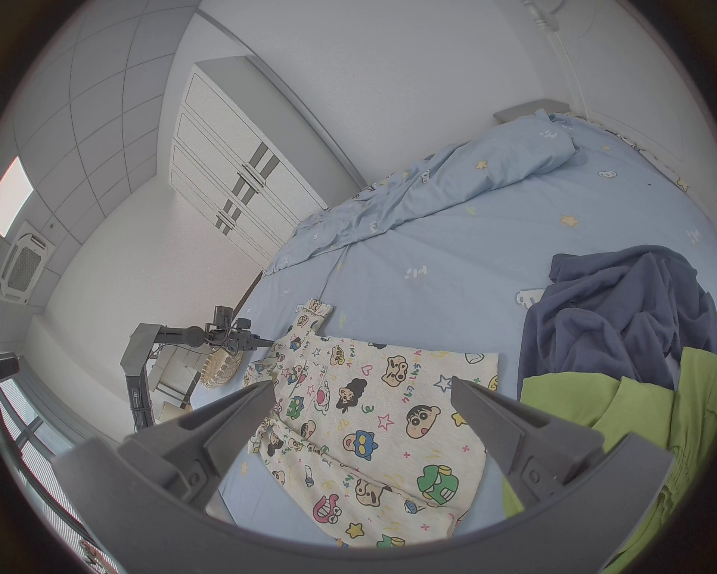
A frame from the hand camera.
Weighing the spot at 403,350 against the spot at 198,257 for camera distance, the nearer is the spot at 403,350.
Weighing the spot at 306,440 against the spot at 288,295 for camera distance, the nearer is the spot at 306,440.
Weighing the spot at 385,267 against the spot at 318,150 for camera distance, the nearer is the spot at 385,267.
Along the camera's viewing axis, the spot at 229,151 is 110.1 cm out.
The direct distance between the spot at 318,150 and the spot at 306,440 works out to 171.3 cm.
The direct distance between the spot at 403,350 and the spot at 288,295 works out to 59.5 cm.
